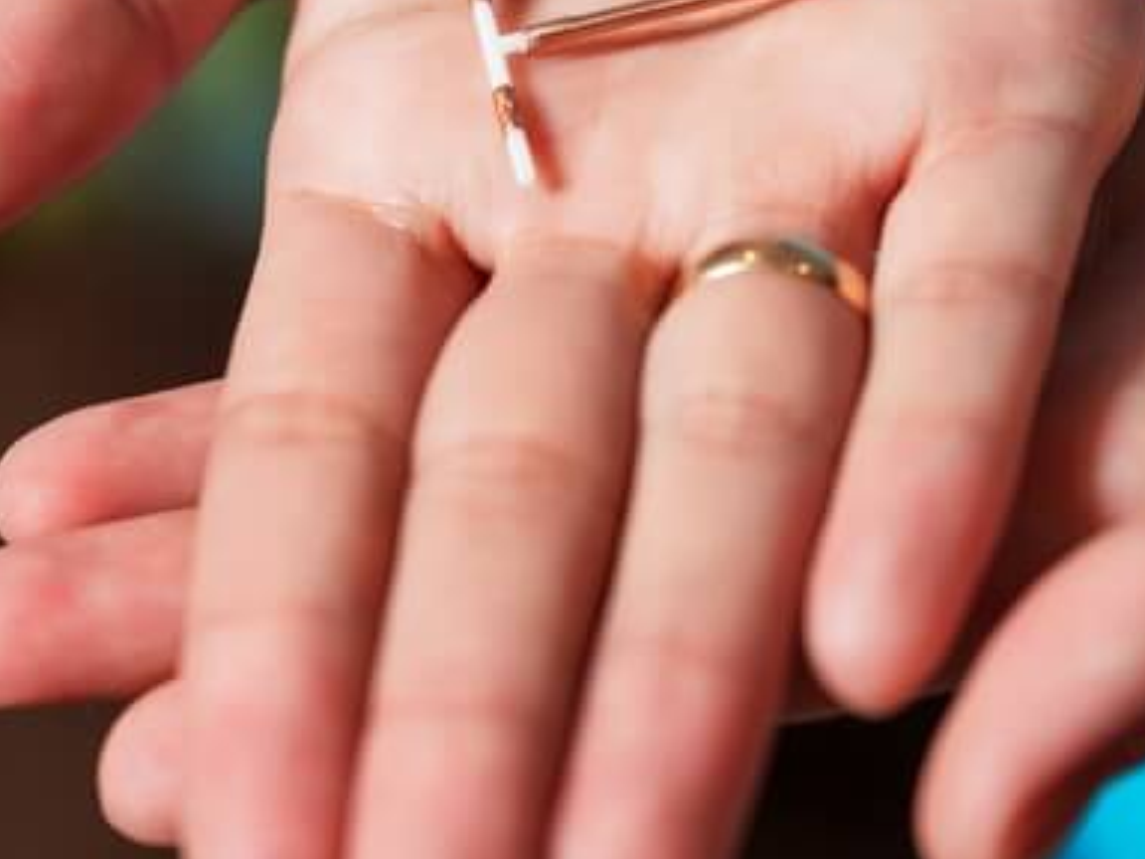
- Estimate depth: the gold ring.
- I'd estimate 17.8 in.
- Which has the larger distance to the camera, pixel (284,851) or pixel (508,67)?
- Pixel (508,67) is further away.
- Guess how far pixel (594,577) is from the lens.
- Roughly 16.5 in from the viewpoint.
- Range to pixel (126,666)?
- I'd say 17.0 in.
- Straight-line distance, pixel (508,67) to the gold ring near (785,266)?
- Looks like 1.8 in.
